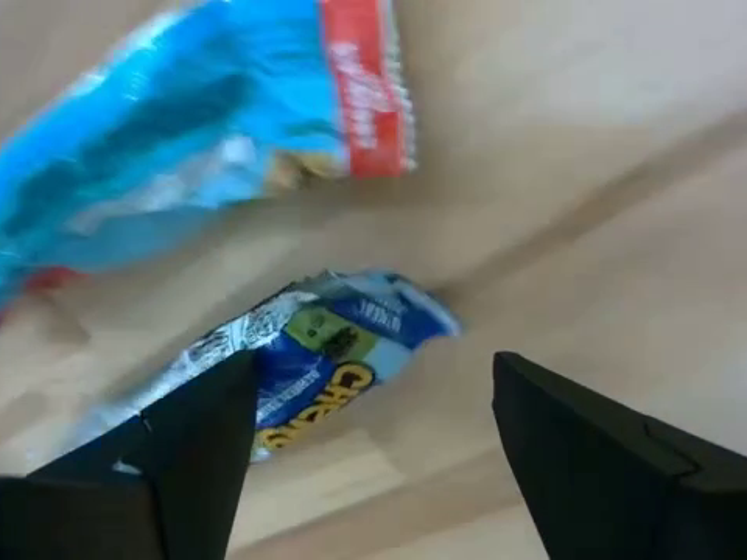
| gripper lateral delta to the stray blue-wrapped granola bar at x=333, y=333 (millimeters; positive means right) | -9 |
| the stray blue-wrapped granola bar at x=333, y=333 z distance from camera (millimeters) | 101 |
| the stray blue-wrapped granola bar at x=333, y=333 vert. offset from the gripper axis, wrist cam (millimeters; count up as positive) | 12 |
